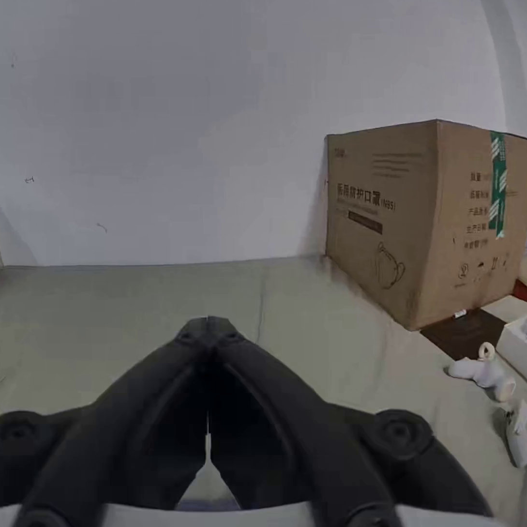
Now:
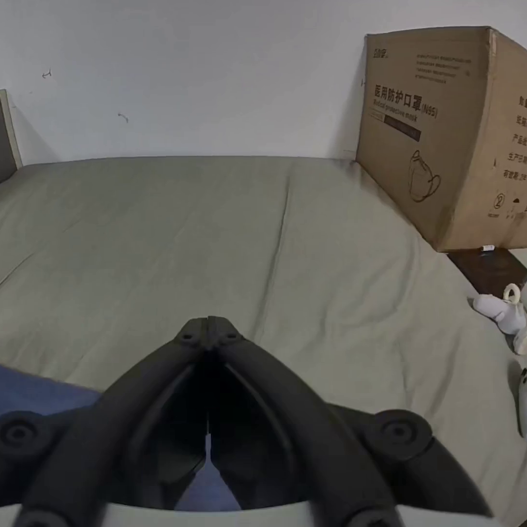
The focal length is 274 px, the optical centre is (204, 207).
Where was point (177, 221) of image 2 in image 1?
[161, 333]
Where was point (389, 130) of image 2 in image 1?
[354, 225]
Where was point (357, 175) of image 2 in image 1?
[328, 268]
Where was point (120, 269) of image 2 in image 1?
[111, 382]
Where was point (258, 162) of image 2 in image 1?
[233, 267]
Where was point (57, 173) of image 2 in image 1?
[39, 277]
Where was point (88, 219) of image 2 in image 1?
[74, 331]
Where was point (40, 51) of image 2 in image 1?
[24, 154]
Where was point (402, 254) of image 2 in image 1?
[375, 341]
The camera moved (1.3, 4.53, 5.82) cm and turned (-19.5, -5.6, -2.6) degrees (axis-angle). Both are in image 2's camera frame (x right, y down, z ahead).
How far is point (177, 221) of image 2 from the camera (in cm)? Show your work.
Match in image 1: (161, 333)
Lens distortion: too large to triangulate
Depth by eye ~ 63.2 cm
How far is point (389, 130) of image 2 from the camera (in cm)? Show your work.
Match in image 1: (354, 225)
Lens distortion: too large to triangulate
Depth by eye ~ 70.8 cm
